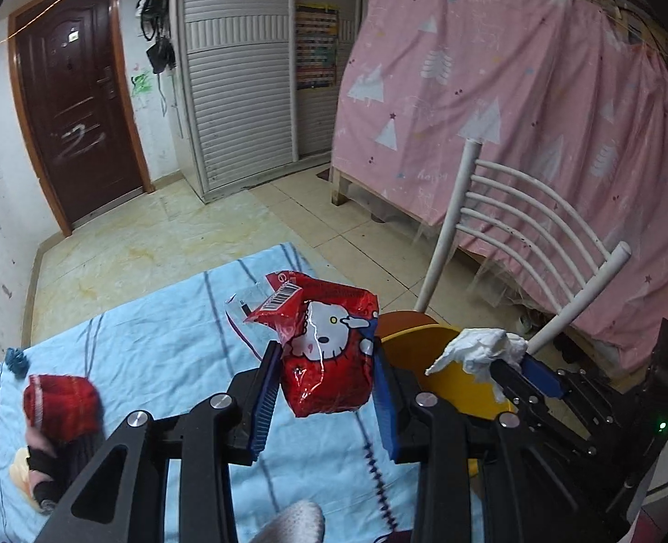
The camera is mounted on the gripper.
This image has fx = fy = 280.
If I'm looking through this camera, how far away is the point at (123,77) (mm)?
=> roughly 1213 millimeters
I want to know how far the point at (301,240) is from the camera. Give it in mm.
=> roughly 1538 millimeters
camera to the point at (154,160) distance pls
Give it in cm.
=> roughly 182 centimeters
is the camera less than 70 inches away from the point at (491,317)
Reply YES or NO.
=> YES
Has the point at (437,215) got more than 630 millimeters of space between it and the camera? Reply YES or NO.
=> YES
